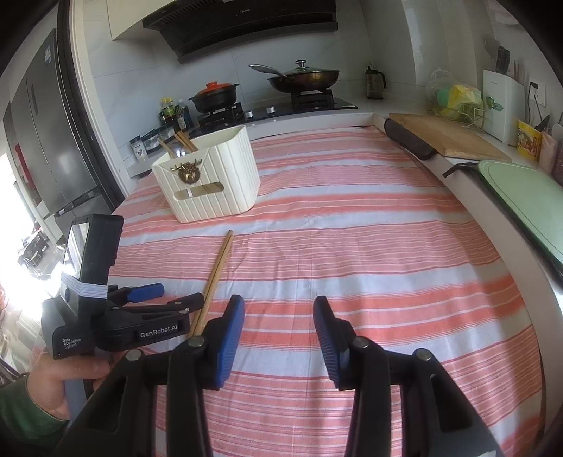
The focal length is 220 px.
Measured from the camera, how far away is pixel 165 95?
1.004 meters

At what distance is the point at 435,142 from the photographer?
0.985ft

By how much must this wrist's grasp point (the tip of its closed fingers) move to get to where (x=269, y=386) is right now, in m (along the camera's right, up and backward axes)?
(-0.008, -0.089, -0.030)

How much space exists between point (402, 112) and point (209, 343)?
0.857 meters

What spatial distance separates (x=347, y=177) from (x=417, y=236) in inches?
7.31

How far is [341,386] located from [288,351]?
0.126 metres

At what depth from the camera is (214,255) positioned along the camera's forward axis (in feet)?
0.982

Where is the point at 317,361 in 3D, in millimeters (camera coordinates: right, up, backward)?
(35, -105, -168)

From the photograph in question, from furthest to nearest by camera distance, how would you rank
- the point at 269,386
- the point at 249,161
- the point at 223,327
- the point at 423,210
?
1. the point at 249,161
2. the point at 423,210
3. the point at 269,386
4. the point at 223,327

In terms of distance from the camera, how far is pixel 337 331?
0.086 m

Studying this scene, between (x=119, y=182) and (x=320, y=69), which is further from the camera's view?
(x=119, y=182)

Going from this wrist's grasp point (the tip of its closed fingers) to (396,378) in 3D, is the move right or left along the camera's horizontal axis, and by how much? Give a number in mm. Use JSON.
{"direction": "right", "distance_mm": 46}

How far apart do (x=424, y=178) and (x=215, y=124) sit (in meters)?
0.873

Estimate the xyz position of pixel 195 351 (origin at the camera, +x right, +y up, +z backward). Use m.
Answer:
(-0.032, -0.041, -0.071)

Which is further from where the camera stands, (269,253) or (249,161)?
(249,161)

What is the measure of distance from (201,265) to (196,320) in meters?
0.089

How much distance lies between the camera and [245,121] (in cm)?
74.6

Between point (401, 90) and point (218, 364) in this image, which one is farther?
point (401, 90)

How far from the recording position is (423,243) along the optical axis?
23.3cm

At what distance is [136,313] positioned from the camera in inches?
5.70

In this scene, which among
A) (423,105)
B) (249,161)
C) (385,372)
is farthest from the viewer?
(423,105)

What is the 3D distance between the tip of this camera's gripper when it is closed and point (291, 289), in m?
0.106

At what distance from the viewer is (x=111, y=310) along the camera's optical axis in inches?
4.99

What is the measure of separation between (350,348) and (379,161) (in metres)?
0.451

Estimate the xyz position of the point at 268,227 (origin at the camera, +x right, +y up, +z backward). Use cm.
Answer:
(-1.4, 2.3, -32.0)

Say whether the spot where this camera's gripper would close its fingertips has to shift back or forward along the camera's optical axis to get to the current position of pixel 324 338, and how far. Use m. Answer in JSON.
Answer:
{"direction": "back", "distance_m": 0.037}

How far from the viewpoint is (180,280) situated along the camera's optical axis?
27.5 centimetres
